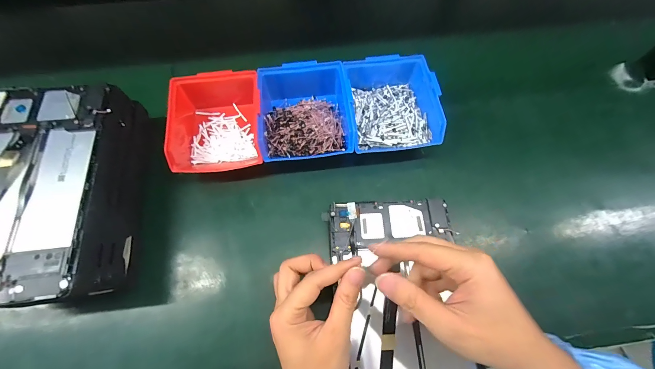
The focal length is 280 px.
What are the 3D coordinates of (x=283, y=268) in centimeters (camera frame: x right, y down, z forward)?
(-4.4, 8.4, 28.0)

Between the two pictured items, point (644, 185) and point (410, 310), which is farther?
point (644, 185)

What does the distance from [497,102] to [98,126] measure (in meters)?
0.555

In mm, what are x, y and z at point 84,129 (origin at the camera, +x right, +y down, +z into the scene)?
(-269, -61, 309)

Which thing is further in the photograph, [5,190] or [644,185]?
[644,185]

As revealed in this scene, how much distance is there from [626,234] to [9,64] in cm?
191.1

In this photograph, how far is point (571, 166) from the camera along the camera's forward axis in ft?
1.376

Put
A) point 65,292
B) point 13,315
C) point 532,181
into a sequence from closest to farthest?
point 65,292, point 13,315, point 532,181

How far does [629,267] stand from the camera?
13.74 inches

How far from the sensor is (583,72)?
1.504ft

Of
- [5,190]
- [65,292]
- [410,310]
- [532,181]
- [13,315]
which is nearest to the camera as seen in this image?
[410,310]

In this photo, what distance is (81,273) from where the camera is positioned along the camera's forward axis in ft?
0.869

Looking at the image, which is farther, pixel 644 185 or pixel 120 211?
pixel 644 185

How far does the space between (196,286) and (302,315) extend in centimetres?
17.1

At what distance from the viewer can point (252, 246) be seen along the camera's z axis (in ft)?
1.199

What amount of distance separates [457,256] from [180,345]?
0.315 meters

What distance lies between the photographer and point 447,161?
409mm

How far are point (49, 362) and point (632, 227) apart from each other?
28.44 inches

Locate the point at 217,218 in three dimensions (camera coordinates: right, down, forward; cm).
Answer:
(-15.0, 4.6, 38.1)

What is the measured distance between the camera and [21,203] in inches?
10.83

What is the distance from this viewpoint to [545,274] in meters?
0.348

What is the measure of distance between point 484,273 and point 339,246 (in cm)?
16.4

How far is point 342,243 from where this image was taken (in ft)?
1.115
